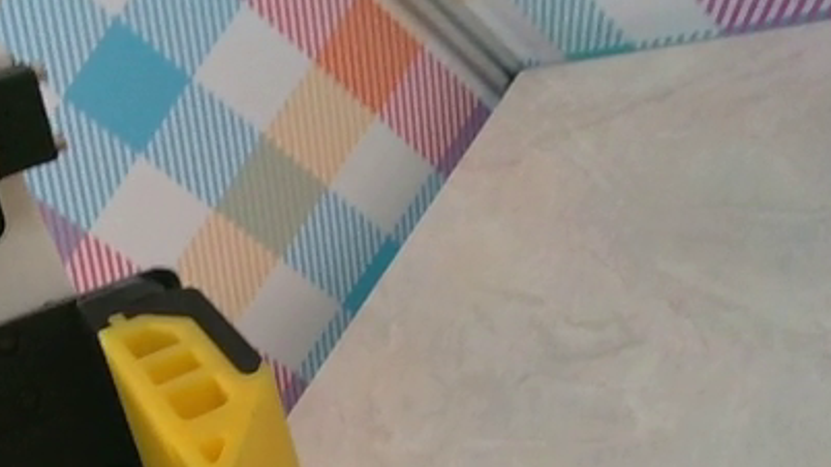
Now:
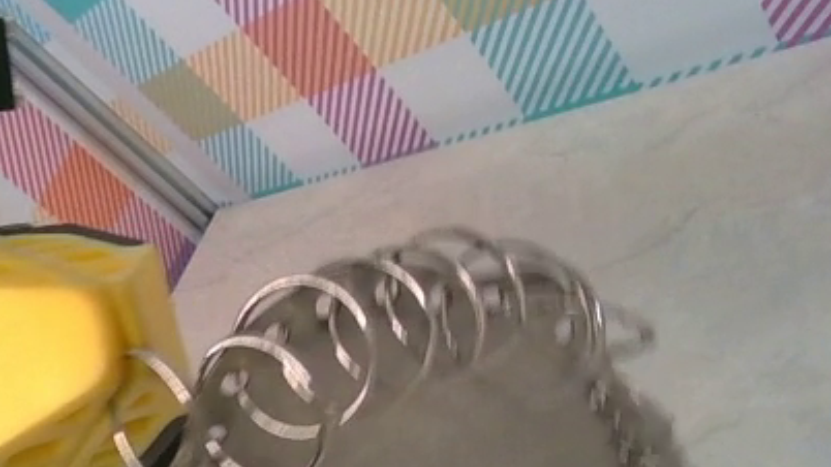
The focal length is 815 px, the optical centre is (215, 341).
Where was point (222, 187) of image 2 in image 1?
[530, 42]
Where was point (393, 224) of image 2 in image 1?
[748, 128]
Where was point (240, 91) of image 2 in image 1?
out of view
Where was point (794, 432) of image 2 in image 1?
out of view
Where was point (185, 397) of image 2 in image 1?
moved
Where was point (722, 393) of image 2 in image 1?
out of view
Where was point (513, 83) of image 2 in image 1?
out of view
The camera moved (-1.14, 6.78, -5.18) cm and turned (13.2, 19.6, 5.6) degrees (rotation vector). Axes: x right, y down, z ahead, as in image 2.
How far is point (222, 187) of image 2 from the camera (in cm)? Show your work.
In image 1: (530, 42)
Lens distortion: small
Corrected for the turn = (530, 42) rotated by (-13.2, -19.6, -5.6) degrees = (210, 242)
Parallax in y = 242 − 187 = 55 px
Pixels from centre = 242 − 341 = -99 px
Depth = (focal length × move down − pixels from centre × move ahead) ÷ parallax = (815 × 6.78 − (-99) × (-5.18)) ÷ 55 = (5525.7 − 512.82) ÷ 55 = 5012.88 ÷ 55 = 91.1 cm
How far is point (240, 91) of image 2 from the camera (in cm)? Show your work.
In image 1: out of view, so can't triangulate
Depth by eye ≈ 76.7 cm
